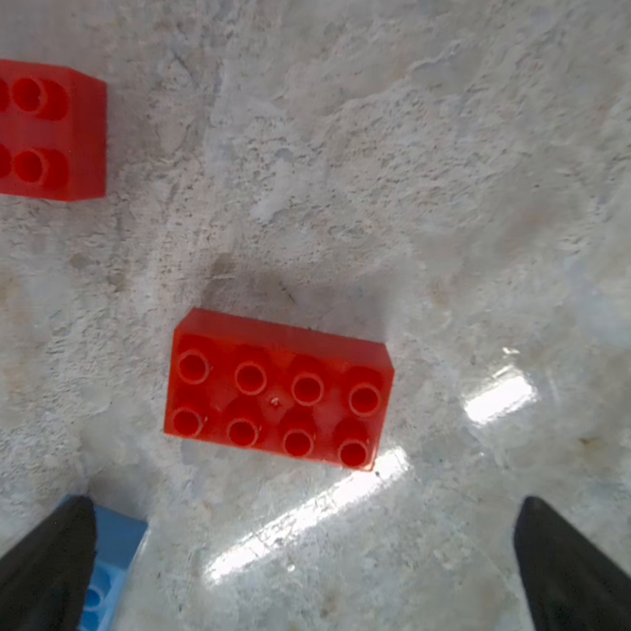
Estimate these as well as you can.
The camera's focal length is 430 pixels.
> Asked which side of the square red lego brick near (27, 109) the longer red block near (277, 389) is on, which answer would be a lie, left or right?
left
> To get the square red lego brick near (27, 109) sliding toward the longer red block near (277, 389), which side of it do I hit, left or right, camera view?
left
